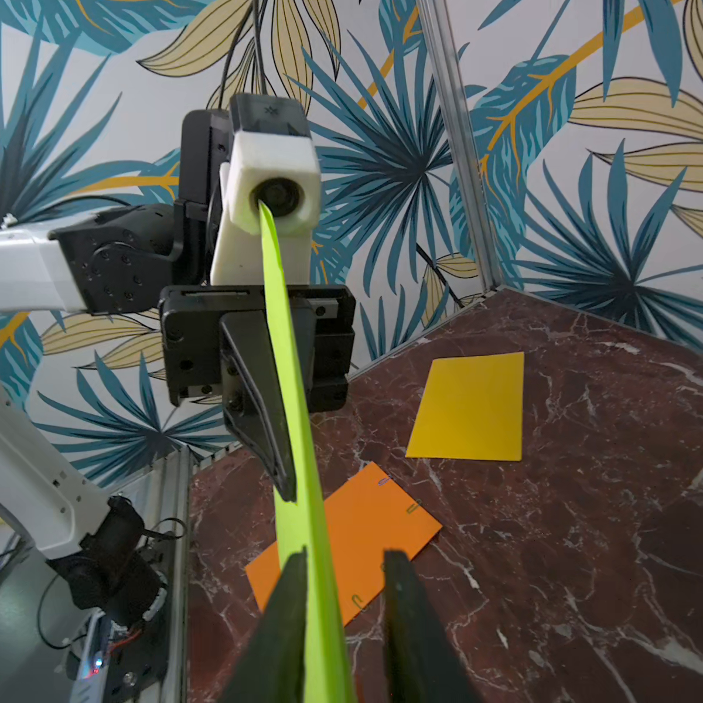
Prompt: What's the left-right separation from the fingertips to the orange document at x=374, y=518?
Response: right 35 millimetres

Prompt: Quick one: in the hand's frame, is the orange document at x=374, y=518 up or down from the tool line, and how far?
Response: down 307 millimetres

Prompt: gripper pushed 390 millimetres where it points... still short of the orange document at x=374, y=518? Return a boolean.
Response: false

